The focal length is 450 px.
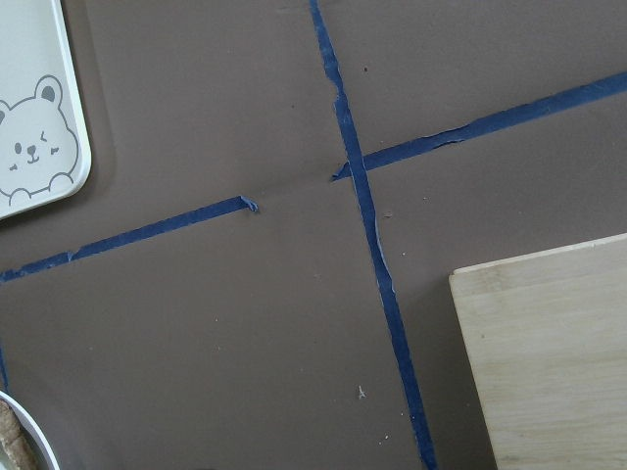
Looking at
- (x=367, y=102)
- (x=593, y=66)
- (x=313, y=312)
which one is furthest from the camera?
(x=313, y=312)

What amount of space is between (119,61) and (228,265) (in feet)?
0.633

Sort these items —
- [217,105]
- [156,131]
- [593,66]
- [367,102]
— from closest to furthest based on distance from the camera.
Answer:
[593,66]
[367,102]
[217,105]
[156,131]

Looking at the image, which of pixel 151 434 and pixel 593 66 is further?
pixel 151 434

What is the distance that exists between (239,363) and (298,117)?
18.6 cm

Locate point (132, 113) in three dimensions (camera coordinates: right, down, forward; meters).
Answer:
(-0.147, -0.098, 0.366)

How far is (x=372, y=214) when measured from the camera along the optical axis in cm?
29.7

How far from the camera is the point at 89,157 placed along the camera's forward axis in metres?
0.380

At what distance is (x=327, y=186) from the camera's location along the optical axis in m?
0.307

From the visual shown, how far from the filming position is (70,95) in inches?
15.12

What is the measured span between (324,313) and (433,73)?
0.561 feet

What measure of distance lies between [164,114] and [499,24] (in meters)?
0.245

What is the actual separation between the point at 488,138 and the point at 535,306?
0.100 metres

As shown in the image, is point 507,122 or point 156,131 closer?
point 507,122

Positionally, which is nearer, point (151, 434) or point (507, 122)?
point (507, 122)

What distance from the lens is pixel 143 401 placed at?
377mm

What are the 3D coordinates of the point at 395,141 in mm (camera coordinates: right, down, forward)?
(51, -59, 289)

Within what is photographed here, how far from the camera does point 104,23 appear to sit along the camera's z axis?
1.227 feet

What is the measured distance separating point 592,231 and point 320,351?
18.3cm

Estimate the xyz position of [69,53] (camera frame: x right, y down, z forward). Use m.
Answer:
(-0.210, -0.154, 0.387)

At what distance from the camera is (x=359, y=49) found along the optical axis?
0.295m

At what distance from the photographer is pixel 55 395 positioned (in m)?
0.416

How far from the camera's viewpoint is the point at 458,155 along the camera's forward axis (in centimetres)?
27.5
